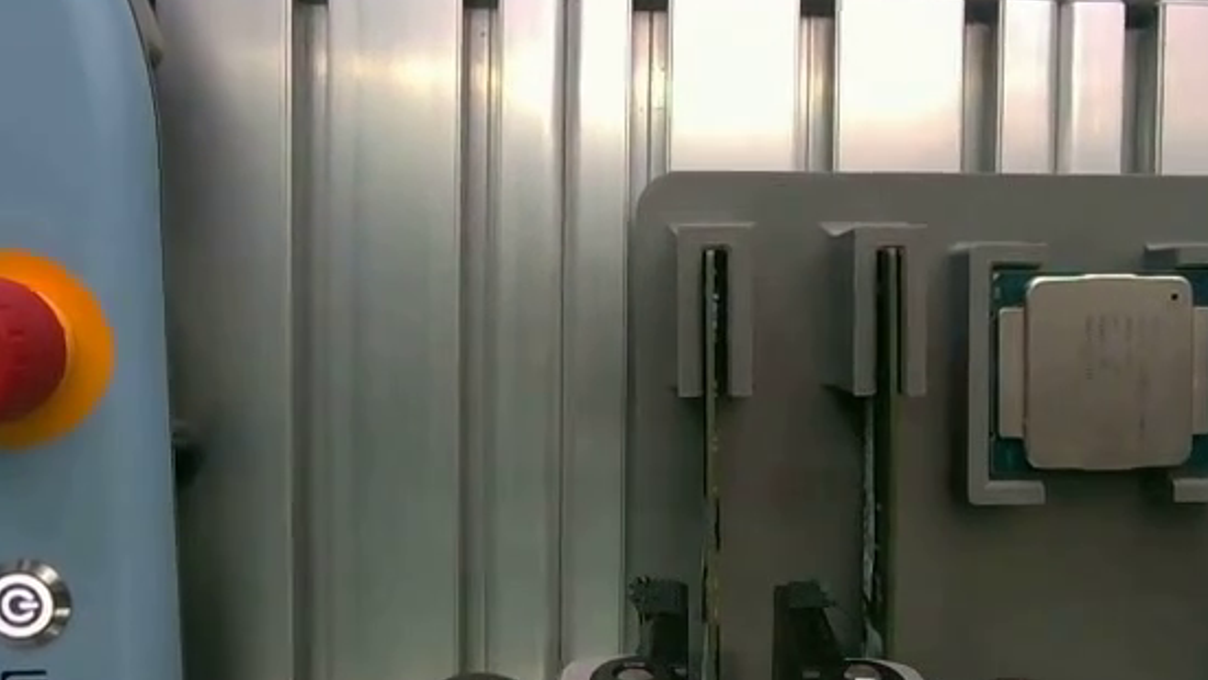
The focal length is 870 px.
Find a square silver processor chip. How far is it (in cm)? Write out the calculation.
Pixel: (1108, 338)
Edges: (1109, 275), (1109, 470)
Size in the image = 470 - 275 = 195 px
Actual size: about 4.3 cm
Depth = focal length * actual size / size in the image = 870 * 4.3 / 195 = 19.2 cm
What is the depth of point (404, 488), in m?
0.206
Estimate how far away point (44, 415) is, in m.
0.162
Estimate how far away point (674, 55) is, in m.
0.205
